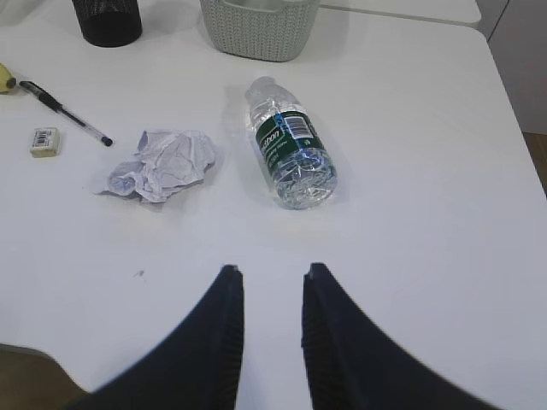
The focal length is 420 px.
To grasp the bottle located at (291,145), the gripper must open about 0.061m.
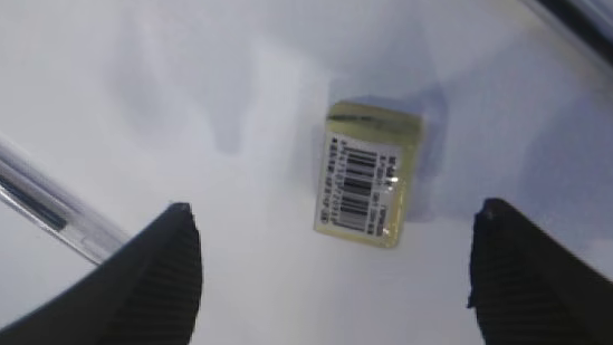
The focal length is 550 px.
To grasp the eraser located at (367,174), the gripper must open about 0.021m.
